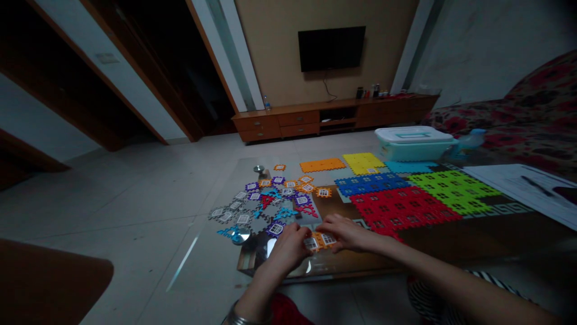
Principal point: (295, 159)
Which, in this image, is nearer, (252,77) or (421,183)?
(421,183)

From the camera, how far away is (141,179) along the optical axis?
1507 mm

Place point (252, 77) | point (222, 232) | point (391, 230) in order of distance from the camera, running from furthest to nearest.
point (252, 77), point (222, 232), point (391, 230)

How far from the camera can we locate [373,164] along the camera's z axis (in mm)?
635

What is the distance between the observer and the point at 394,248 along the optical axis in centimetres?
25.3

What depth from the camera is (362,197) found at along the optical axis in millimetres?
470

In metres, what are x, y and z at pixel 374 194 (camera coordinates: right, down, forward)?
(0.261, 0.154, 0.475)

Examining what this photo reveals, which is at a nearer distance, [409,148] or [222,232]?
[222,232]

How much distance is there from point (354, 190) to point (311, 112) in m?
1.510

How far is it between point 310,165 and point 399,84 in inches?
93.34

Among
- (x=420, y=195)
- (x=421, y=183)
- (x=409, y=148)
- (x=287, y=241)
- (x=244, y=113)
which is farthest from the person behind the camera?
(x=244, y=113)

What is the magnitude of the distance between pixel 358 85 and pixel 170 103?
8.487 ft

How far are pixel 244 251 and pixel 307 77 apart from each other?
219.0 cm

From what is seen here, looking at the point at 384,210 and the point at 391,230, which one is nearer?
the point at 391,230

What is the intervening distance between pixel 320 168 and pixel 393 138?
359 mm

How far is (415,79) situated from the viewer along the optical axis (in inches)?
75.59

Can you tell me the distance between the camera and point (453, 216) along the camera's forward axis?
388mm

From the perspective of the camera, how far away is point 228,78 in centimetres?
161.0

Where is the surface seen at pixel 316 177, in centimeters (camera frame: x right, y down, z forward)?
(8.3, 9.6, 58.2)

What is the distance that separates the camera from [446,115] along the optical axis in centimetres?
101.4

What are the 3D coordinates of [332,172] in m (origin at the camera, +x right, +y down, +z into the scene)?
(0.156, 0.071, 0.608)

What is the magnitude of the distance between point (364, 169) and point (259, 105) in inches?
70.58

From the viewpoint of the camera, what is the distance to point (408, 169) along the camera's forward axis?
1.930 ft
